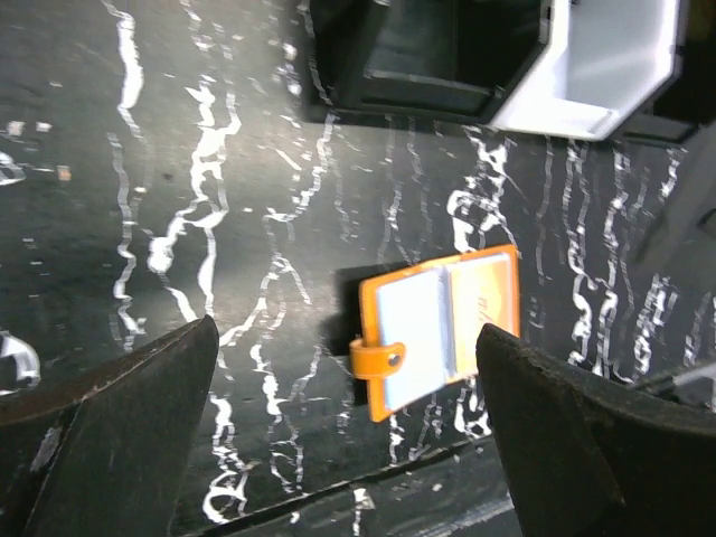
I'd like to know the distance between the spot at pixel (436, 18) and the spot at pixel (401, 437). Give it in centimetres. 31.4
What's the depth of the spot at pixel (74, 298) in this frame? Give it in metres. 0.237
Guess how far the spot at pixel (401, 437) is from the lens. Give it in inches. 13.7
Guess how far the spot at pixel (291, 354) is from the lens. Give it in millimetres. 297
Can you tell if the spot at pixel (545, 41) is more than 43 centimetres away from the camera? no
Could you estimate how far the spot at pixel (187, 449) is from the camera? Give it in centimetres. 12.4
